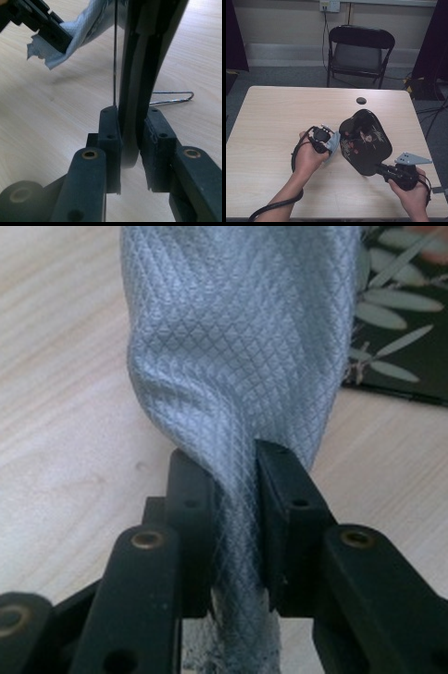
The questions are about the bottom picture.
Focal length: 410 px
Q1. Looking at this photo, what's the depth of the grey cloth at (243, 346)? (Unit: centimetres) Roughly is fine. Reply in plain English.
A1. Looks like 8 cm.

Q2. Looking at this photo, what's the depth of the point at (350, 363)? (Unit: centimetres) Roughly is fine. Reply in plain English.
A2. Looks like 15 cm.

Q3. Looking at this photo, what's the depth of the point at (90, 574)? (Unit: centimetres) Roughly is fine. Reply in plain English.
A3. Looks like 14 cm.

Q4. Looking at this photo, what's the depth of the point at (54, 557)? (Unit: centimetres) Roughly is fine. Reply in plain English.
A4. Looks like 14 cm.

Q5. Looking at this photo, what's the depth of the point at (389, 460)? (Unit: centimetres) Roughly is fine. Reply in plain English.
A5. Looks like 16 cm.

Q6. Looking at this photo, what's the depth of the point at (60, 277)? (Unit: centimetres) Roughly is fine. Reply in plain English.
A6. Looks like 15 cm.

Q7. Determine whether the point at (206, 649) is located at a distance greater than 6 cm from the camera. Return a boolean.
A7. True

